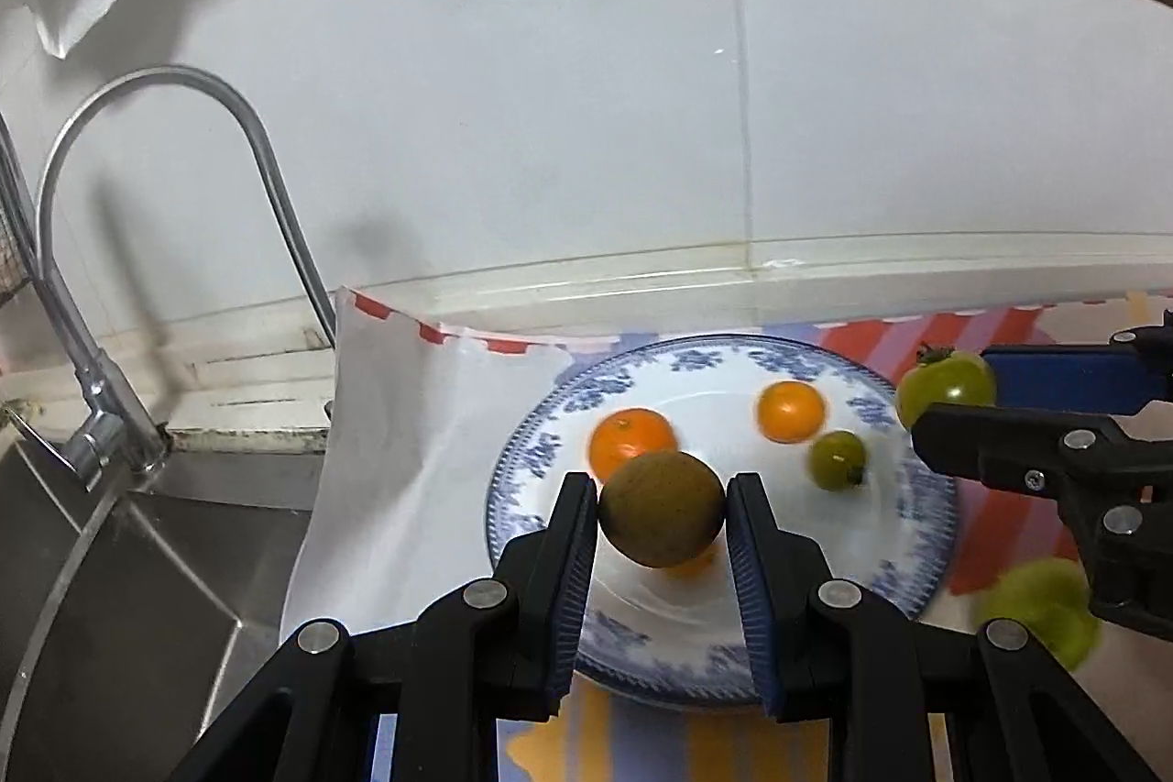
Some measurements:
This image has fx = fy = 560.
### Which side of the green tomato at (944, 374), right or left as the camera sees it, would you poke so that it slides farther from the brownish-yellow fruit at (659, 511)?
left

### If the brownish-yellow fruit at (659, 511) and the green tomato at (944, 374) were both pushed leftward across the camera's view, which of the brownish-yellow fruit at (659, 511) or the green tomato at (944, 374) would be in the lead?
the brownish-yellow fruit

